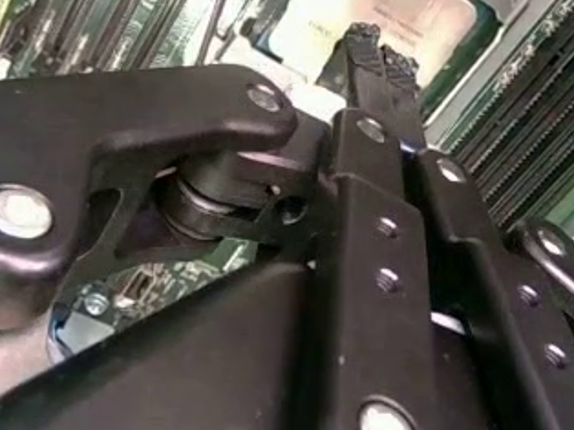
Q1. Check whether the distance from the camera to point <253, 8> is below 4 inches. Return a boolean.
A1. False

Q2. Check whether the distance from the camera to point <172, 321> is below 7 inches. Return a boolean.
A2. True

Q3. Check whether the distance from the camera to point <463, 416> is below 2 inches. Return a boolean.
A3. False

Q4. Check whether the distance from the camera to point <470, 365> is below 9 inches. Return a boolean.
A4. True

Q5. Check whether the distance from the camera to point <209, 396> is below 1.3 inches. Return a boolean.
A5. False

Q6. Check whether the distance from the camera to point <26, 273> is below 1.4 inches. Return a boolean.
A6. False

